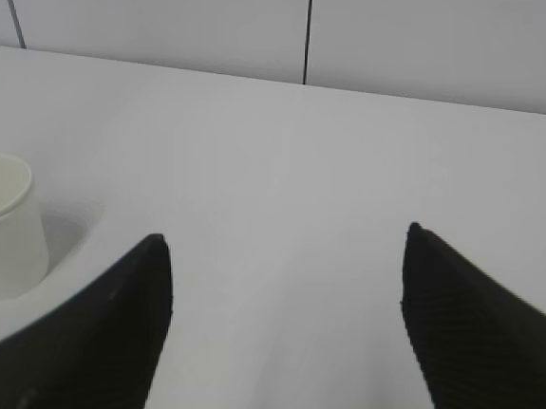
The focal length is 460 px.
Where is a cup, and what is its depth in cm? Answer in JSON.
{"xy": [16, 245], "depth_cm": 32.4}
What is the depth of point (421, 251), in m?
0.11
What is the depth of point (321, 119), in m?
0.58
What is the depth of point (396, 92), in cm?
64.0
